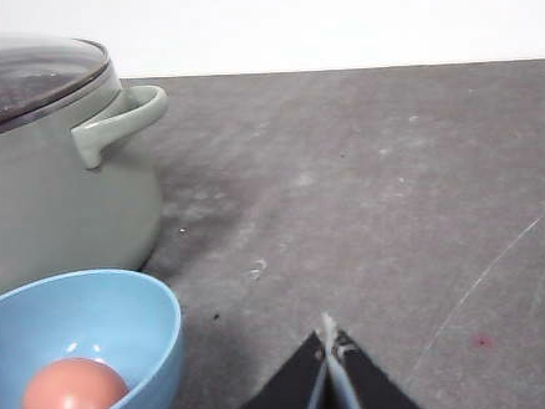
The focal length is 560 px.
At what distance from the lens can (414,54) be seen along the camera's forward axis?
0.747 m

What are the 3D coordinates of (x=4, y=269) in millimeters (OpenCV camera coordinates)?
(-138, 34, 306)

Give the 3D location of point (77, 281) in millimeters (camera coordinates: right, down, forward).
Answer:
(-103, 41, 310)

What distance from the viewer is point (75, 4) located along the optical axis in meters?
0.874

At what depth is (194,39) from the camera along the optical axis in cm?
84.2

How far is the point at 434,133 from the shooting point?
54.3cm

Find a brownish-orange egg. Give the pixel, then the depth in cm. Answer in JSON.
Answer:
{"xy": [72, 398], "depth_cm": 26.1}

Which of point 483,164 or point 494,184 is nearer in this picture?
point 494,184

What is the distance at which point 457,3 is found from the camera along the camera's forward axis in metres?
0.698

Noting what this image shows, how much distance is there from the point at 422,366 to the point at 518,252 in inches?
4.74

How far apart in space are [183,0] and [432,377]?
687mm

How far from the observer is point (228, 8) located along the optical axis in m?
0.802

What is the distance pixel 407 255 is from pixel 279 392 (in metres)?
0.290

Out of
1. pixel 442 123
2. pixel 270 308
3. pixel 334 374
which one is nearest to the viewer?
pixel 334 374

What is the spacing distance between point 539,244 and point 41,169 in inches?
11.95

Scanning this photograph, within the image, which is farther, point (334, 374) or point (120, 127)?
point (120, 127)

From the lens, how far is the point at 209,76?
846mm

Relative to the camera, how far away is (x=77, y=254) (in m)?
0.333
